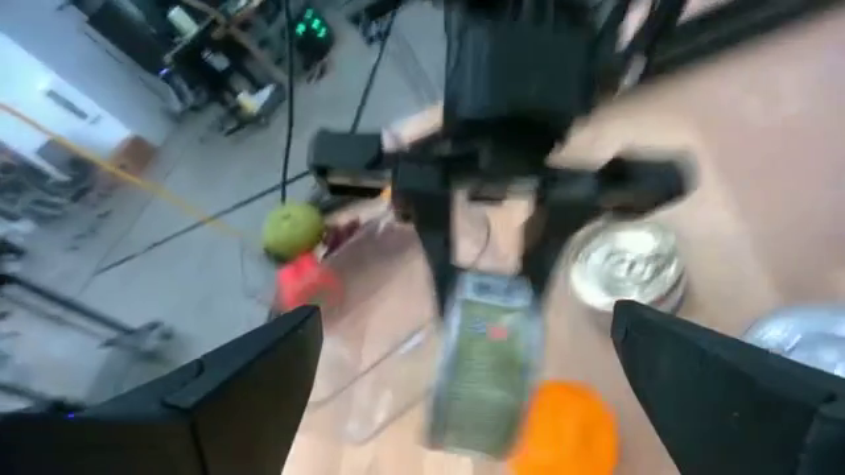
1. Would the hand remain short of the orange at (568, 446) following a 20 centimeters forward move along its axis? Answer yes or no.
no
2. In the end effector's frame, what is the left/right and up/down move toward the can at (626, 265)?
right 14.1 centimeters, down 7.2 centimeters
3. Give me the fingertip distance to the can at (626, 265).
25.7 centimeters
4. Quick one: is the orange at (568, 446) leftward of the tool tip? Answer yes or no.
no
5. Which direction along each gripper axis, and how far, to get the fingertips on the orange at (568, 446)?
right 7.2 centimeters, down 14.1 centimeters, forward 9.5 centimeters
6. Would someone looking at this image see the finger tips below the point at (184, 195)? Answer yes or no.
yes
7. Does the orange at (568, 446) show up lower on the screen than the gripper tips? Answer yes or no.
yes
